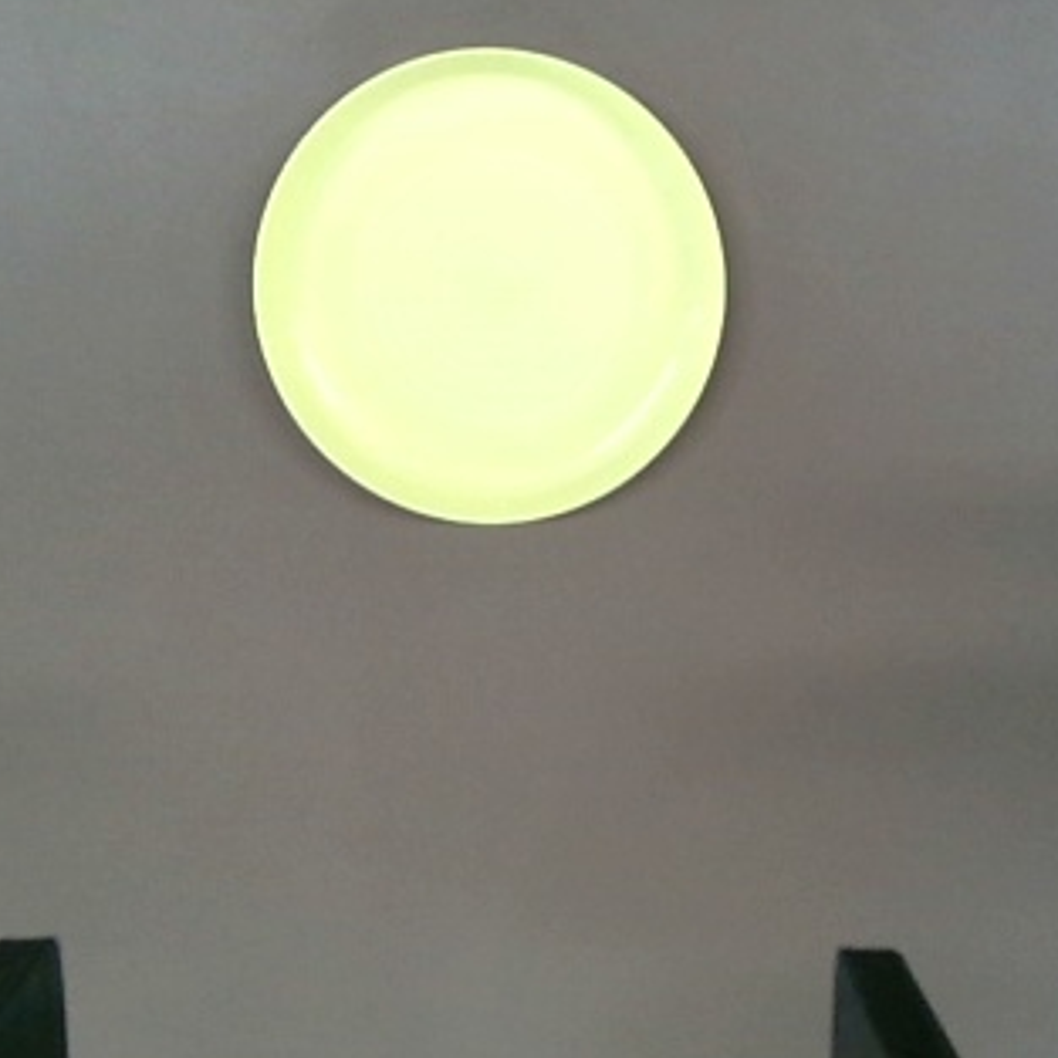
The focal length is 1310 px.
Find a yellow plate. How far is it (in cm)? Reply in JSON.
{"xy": [491, 282], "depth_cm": 52.6}
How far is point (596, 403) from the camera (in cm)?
53.8
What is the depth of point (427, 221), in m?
0.520
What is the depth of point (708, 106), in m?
0.520
